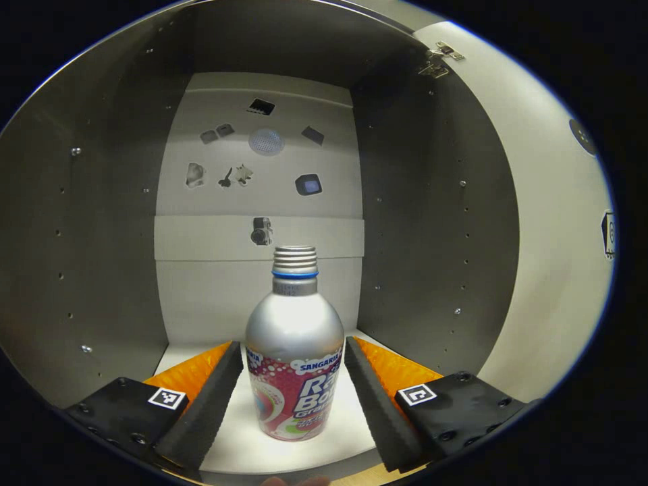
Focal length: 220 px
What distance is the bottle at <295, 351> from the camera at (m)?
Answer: Approximately 0.100 m.
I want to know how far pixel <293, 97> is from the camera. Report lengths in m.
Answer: Approximately 0.348 m.
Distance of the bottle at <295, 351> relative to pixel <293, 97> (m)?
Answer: Approximately 0.478 m.
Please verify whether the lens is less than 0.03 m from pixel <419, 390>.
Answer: Nope.
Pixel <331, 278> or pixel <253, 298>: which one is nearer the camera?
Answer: Pixel <253, 298>.
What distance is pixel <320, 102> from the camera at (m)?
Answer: Approximately 0.374 m.
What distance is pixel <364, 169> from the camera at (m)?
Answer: Approximately 0.385 m.
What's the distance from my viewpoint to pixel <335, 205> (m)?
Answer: Approximately 0.380 m.
